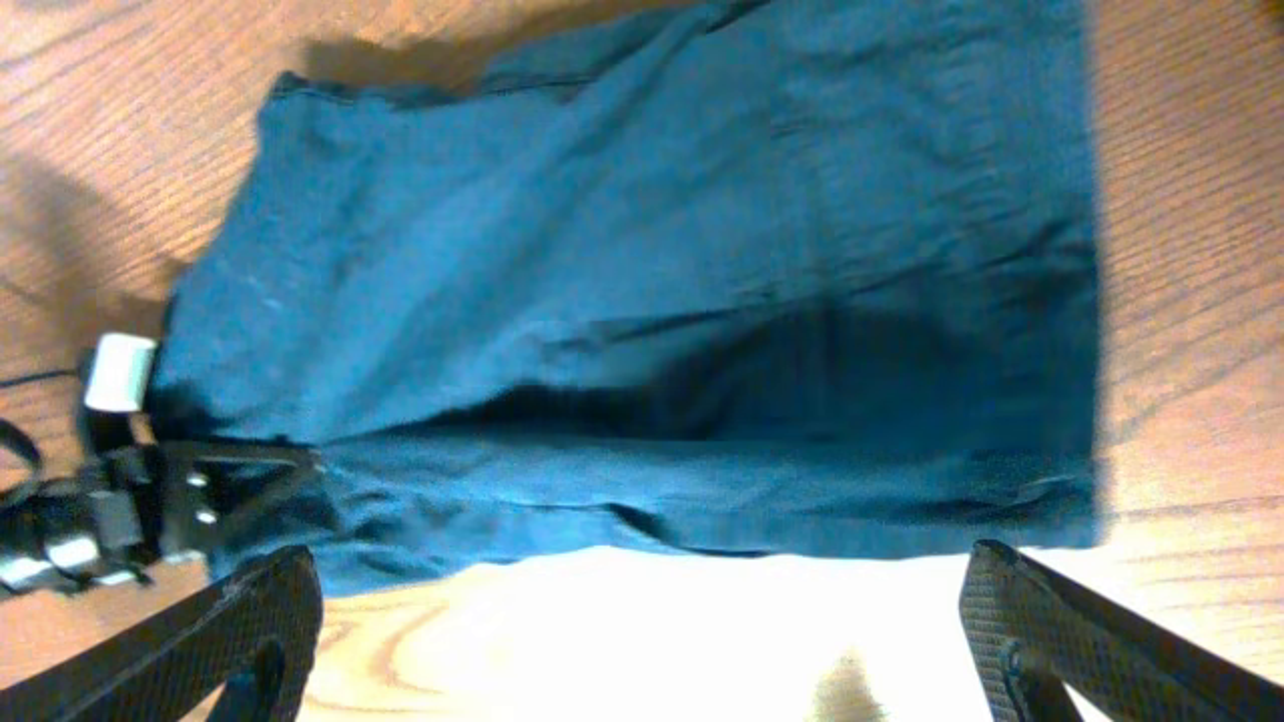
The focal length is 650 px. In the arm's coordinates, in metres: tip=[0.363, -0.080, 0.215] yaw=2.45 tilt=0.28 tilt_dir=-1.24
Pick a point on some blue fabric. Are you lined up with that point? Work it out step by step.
Blue fabric: at (653, 301)
Going straight down, the gripper lands at: (755, 304)
Error right in the image ≈ -0.048 m
Error up in the image ≈ -0.001 m
Image right, in the arm's axes = (cos(yaw), sin(yaw)) = (cos(2.45), sin(2.45)) = (-0.770, 0.638)
Image up, in the arm's axes = (-sin(yaw), cos(yaw)) = (-0.638, -0.770)
Move = error right * image right + error up * image up = -0.048 * (-0.770, 0.638) + (-0.001) * (-0.638, -0.770) = (0.038, -0.030) m
New position = tip + move = (0.363, -0.080) + (0.038, -0.030) = (0.401, -0.110) m
Length of the move = sqrt(0.038^2 + (-0.030)^2) = 0.048 m
Lined up (within 0.02 m)? 0.048 >= 0.02, so no
